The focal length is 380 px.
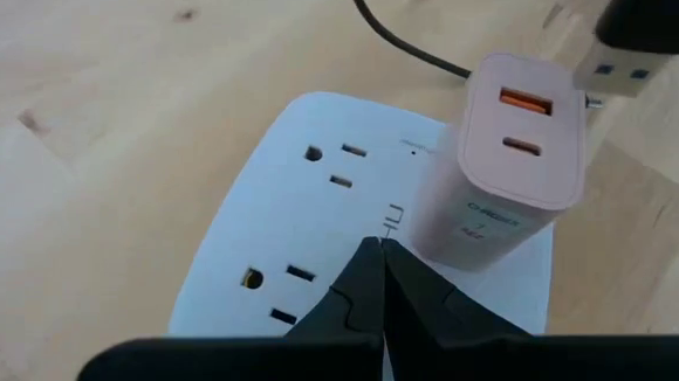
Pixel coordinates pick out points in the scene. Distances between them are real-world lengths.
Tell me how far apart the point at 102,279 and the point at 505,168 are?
0.466 ft

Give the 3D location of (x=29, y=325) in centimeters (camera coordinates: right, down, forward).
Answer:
(-10.8, 4.7, 13.3)

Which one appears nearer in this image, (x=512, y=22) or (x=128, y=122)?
(x=128, y=122)

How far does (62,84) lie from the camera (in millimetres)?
177

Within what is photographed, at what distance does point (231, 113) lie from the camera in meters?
0.174

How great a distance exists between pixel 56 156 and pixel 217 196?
0.236 ft

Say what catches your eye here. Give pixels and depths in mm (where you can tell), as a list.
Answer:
- white power strip (307,212): 111 mm
- pink charger (513,141): 79 mm
- silver USB plug (610,73)

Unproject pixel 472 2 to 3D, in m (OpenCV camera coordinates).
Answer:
(0.075, -0.106, 0.212)

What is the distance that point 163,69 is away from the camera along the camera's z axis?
183mm

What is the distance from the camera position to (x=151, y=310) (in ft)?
0.448

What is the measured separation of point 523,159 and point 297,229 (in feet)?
0.202

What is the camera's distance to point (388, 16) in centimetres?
20.5

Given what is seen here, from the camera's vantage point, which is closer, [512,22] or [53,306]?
[53,306]

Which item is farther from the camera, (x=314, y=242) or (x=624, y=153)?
(x=624, y=153)

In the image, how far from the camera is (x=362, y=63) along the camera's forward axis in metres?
0.190

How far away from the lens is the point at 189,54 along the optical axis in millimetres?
188

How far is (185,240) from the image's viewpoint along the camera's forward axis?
0.148 m
